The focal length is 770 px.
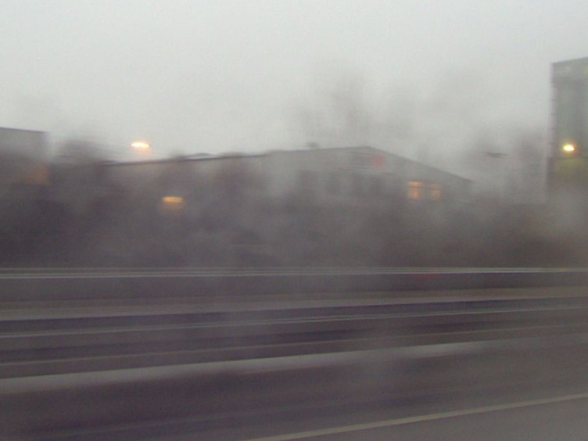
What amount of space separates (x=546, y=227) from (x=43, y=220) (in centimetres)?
2123

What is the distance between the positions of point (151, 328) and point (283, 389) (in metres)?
1.32

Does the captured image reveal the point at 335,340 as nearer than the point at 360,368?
Yes

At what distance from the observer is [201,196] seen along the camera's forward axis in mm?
23954

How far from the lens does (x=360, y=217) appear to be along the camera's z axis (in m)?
27.5

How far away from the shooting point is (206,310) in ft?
24.8

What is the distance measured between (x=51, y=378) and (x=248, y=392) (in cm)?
172

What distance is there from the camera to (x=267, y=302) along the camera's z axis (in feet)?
24.7

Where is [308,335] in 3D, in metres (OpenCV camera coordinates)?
(0.12, 1.03, 7.23)

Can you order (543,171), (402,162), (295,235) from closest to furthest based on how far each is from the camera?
1. (295,235)
2. (402,162)
3. (543,171)

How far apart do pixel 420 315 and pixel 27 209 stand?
1483 cm

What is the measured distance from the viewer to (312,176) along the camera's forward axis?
29.9m

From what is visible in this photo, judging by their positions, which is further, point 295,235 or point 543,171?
point 543,171

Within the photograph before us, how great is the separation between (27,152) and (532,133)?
66.7ft

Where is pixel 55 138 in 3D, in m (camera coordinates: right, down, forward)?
(-8.04, -2.66, 25.20)

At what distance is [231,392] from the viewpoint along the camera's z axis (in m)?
6.73

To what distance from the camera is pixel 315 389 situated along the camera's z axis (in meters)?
7.04

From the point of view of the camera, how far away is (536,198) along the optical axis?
107 ft

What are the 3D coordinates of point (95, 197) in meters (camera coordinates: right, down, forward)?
(-5.56, -0.62, 21.02)

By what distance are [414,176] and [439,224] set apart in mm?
2396

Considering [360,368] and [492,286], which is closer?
[360,368]

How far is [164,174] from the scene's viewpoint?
22.6m

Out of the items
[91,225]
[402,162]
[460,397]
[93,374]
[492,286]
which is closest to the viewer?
[93,374]
